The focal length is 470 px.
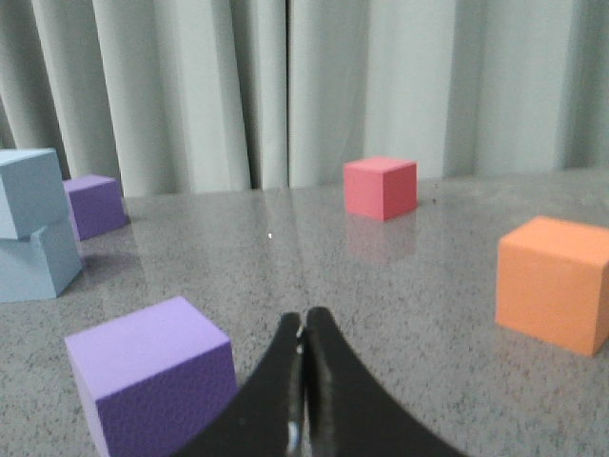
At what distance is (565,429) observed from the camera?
23.2 cm

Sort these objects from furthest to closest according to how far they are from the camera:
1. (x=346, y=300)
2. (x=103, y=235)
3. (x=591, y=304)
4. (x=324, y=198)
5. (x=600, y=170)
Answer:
(x=600, y=170) → (x=324, y=198) → (x=103, y=235) → (x=346, y=300) → (x=591, y=304)

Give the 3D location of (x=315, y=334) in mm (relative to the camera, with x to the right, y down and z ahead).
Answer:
(3, 24, 98)

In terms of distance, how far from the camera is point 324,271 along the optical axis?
0.419 m

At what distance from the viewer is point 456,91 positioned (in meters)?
0.666

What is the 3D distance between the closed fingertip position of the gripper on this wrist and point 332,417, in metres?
0.044

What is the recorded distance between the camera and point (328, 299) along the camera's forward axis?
37.2 cm

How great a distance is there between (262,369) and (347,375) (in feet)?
0.051

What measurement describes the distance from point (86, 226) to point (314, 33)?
385 mm

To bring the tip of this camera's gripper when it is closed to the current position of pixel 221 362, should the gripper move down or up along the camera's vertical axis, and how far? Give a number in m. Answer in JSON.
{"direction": "down", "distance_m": 0.035}

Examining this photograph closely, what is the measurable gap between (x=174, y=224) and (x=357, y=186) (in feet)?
0.745

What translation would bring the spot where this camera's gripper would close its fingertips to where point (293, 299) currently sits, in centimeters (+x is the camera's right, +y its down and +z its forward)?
(-0.9, 3.4, 26.0)

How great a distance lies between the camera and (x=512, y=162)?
713 millimetres

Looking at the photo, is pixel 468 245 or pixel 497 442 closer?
pixel 497 442

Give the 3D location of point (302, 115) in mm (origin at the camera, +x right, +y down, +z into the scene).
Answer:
(1, -146, 674)

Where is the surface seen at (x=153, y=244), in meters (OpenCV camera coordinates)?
(-0.163, 0.029, 0.517)

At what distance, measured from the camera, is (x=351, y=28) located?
67.4 cm

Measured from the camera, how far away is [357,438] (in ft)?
0.209

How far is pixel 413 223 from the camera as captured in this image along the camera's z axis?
20.57 inches

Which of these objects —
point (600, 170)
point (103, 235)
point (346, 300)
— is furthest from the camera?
point (600, 170)

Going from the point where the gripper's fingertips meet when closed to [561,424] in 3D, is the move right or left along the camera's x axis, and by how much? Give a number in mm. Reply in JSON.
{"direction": "right", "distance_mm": 127}

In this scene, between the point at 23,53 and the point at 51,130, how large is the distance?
0.377 feet

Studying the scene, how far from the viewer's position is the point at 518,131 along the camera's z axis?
2.287ft

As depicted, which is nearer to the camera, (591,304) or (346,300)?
(591,304)

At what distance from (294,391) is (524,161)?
719mm

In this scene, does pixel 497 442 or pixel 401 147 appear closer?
pixel 497 442

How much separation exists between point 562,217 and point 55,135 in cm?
71.6
